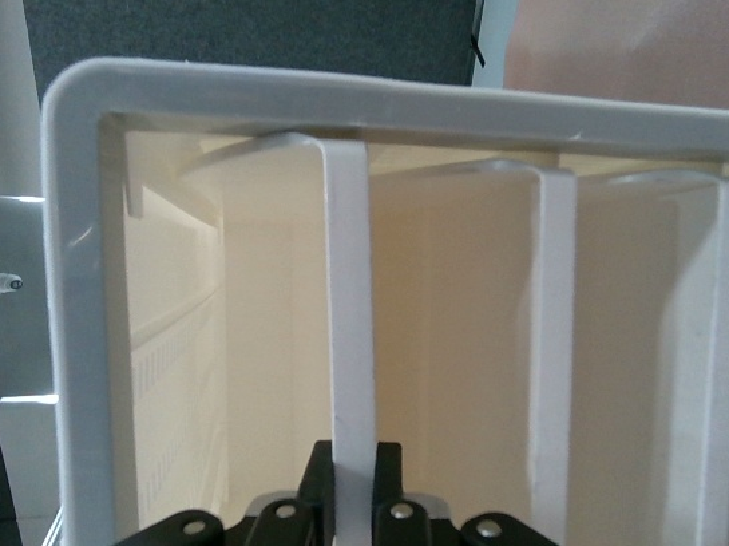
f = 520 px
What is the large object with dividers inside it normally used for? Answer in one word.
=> Storage
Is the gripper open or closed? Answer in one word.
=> Closed
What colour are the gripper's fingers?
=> Black
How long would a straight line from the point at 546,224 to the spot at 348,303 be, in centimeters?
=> 7
